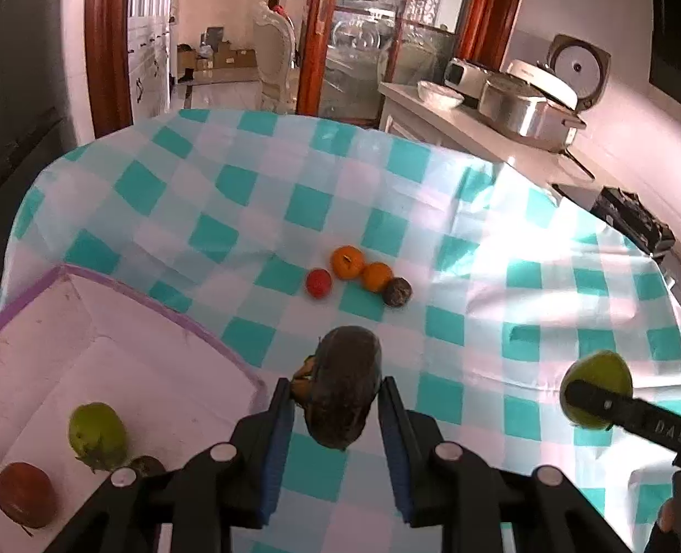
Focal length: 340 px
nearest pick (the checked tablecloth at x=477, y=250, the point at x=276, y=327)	The point at x=276, y=327
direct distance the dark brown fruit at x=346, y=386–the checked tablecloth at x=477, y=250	42.0 cm
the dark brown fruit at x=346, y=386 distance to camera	10.3 cm
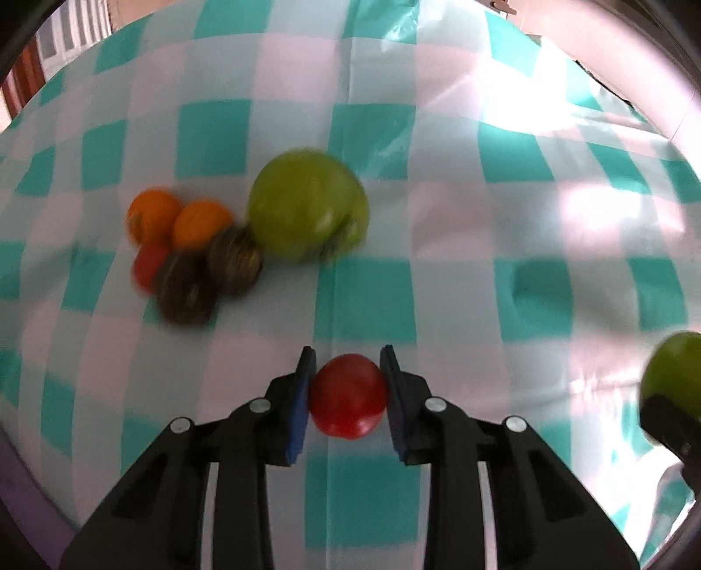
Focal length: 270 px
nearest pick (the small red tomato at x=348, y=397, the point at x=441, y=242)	The small red tomato at x=348, y=397
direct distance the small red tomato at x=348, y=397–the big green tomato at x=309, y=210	8.0 cm
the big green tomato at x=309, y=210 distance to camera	11.7 cm
